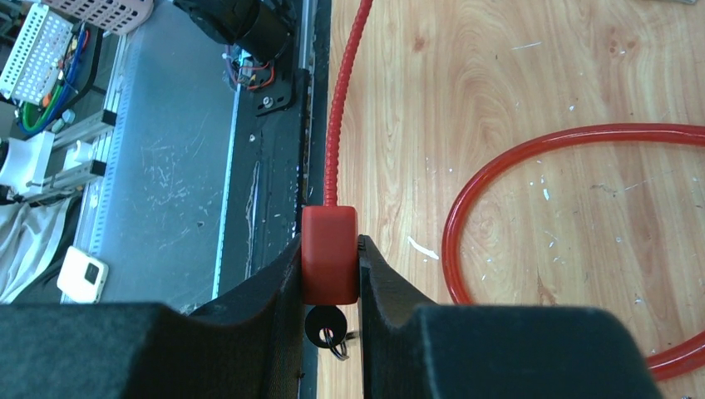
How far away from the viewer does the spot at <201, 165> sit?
52.7 cm
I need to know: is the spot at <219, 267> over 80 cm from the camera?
No
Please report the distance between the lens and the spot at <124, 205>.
62.8 cm
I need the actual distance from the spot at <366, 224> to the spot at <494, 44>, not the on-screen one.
20.3 cm
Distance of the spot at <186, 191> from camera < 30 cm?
No
